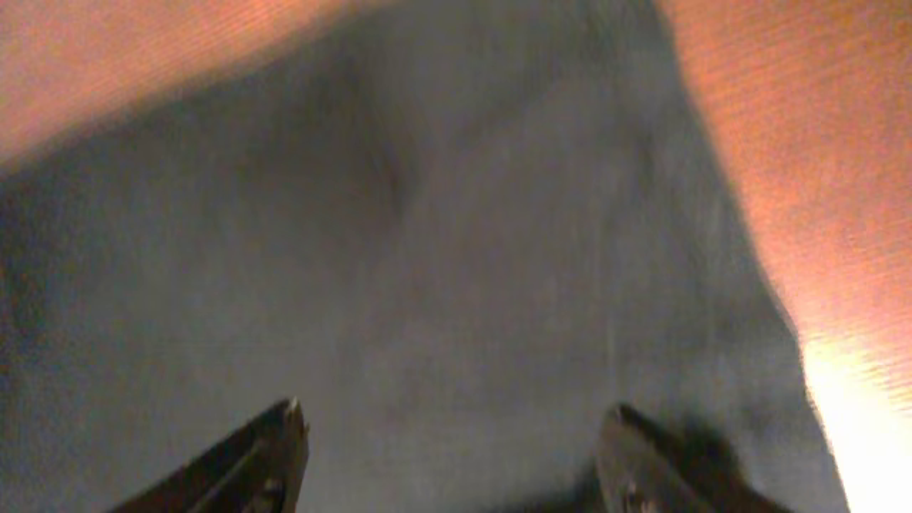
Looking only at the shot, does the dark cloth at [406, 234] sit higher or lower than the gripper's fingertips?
The dark cloth at [406, 234] is higher in the shot.
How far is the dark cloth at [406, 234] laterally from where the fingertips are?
Should be 0.8 inches left.
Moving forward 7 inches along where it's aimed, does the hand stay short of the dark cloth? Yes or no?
no
